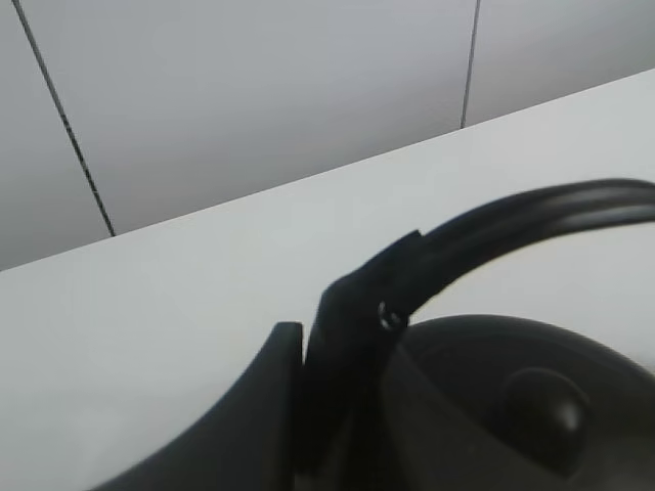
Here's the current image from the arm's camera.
How far is the handle at pixel 532,210 from me, looking through this camera? -> 0.074 m
Checking: how far is point 136,314 from my camera right now? -> 0.339 m
For this image, determine the depth of point 392,158. -> 0.465 m
Guess how far point 341,49 is from the lens. -> 0.480 m
